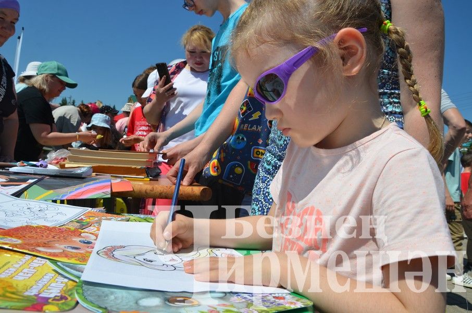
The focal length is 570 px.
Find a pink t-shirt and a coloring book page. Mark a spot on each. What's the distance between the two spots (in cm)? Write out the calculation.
Pink t-shirt: at (361, 205), depth ≈ 84.2 cm
Coloring book page: at (150, 264), depth ≈ 86.2 cm
Difference across the image ≈ 32.8 cm
Depth difference = 86.2 - 84.2 = 2.0 cm
Straight-line distance = √(difference across the image² + depth difference²) = √(32.8² + 2.0²) = 32.9 cm
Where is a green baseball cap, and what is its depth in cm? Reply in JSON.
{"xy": [57, 72], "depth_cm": 298.4}
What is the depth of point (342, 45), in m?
0.908
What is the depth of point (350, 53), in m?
0.913
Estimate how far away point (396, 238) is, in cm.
77.0
